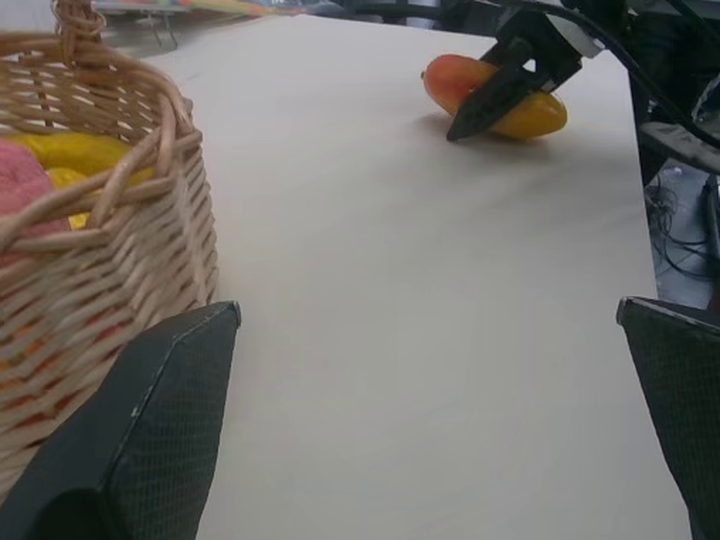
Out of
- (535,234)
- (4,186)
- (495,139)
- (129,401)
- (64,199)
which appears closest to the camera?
(129,401)

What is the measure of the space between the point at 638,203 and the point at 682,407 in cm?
33.0

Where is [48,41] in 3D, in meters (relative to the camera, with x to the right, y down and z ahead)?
(-0.150, -0.110, 0.272)

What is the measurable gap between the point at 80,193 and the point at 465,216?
24.8 centimetres

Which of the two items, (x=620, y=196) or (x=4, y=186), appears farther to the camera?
(x=620, y=196)

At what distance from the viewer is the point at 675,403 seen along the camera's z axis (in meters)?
0.084

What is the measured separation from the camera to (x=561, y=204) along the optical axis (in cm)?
36.6

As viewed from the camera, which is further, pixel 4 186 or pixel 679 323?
pixel 4 186

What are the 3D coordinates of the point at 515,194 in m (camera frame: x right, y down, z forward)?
(0.103, -0.050, 0.373)

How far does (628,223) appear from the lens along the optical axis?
35.2 centimetres

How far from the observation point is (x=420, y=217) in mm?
347

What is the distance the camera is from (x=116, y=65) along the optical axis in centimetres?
25.5

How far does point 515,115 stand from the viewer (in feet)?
1.335

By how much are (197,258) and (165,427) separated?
0.143m

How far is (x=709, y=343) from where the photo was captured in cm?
7.5

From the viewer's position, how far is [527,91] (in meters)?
0.391

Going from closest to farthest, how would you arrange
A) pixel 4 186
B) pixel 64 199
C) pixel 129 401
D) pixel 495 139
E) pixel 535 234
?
1. pixel 129 401
2. pixel 64 199
3. pixel 4 186
4. pixel 535 234
5. pixel 495 139

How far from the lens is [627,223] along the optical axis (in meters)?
0.352

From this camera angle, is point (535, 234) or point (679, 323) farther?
point (535, 234)

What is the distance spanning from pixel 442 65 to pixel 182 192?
29.0 centimetres

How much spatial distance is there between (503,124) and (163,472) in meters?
0.395

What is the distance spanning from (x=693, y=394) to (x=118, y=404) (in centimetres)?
7.7

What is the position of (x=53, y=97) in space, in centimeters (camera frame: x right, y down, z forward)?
(-15.6, -8.8, 28.6)
